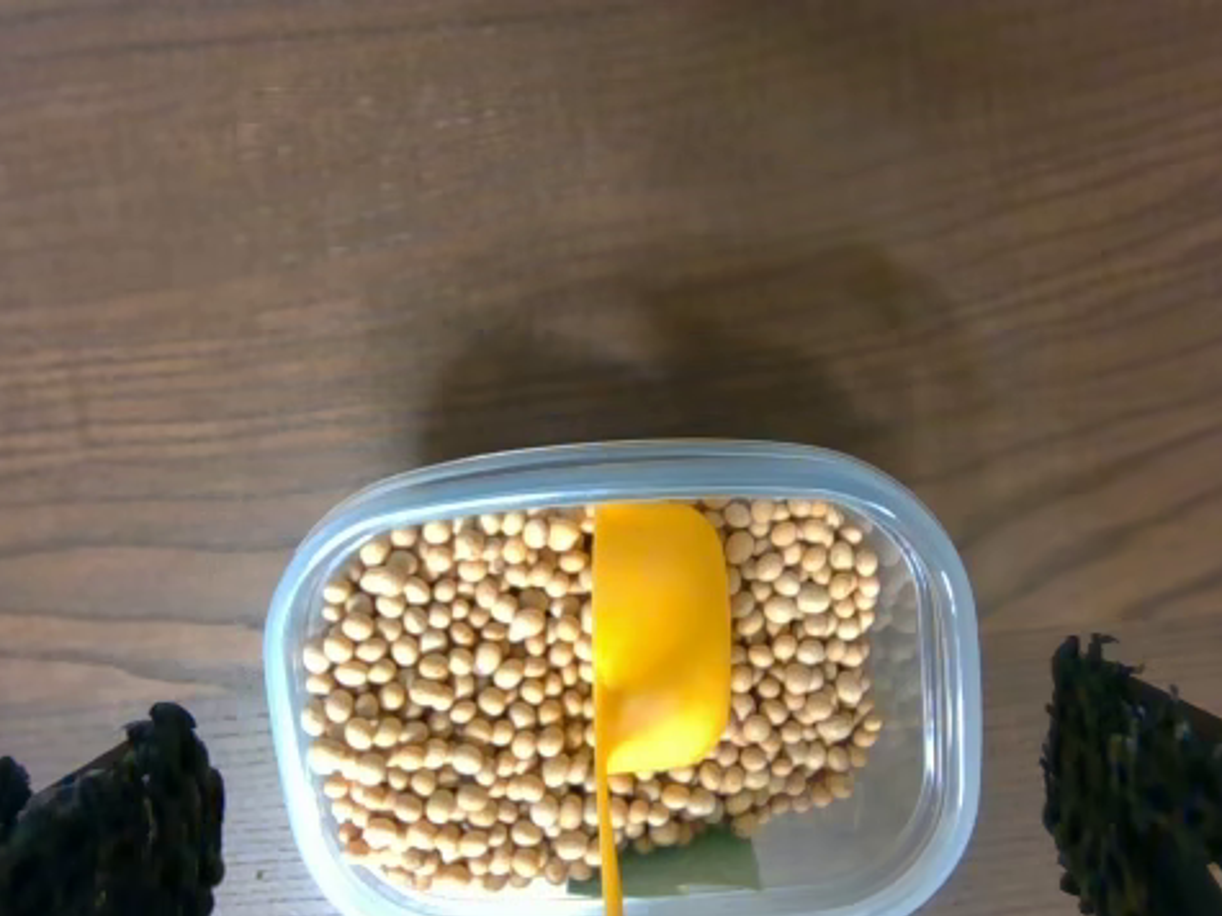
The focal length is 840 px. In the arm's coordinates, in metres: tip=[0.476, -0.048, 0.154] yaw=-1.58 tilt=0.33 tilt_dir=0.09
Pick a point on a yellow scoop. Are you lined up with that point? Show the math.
Yellow scoop: at (659, 631)
Where the gripper would land: (616, 565)
Offset right in the image ≈ 0.010 m
Offset up in the image ≈ -0.016 m
Image right, in the arm's axes = (cos(yaw), sin(yaw)) = (cos(-1.58), sin(-1.58)) = (-0.009, -1.000)
Image up, in the arm's axes = (-sin(yaw), cos(yaw)) = (1.000, -0.009)
Move = offset right × image right + offset up × image up = 0.010 × (-0.009, -1.000) + (-0.016) × (1.000, -0.009) = (-0.016, -0.010) m
Target = tip + move = (0.476, -0.048) + (-0.016, -0.010) = (0.460, -0.058) m
Distance to move = √((-0.016)² + (-0.010)²) = 0.019 m
Lined up (within 0.02 m)? 0.019 < 0.02, so yes
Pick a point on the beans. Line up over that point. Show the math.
Beans: at (451, 672)
Where the gripper would land: (616, 565)
Offset right in the image ≈ -0.040 m
Offset up in the image ≈ -0.027 m
Image right, in the arm's axes = (cos(yaw), sin(yaw)) = (cos(-1.58), sin(-1.58)) = (-0.009, -1.000)
Image up, in the arm's axes = (-sin(yaw), cos(yaw)) = (1.000, -0.009)
Move = offset right × image right + offset up × image up = -0.040 × (-0.009, -1.000) + (-0.027) × (1.000, -0.009) = (-0.027, 0.040) m
Target = tip + move = (0.476, -0.048) + (-0.027, 0.040) = (0.449, -0.008) m
Distance to move = √((-0.027)² + 0.040²) = 0.048 m
Lined up to begin with (within 0.02 m)? 0.048 ≥ 0.02, so no
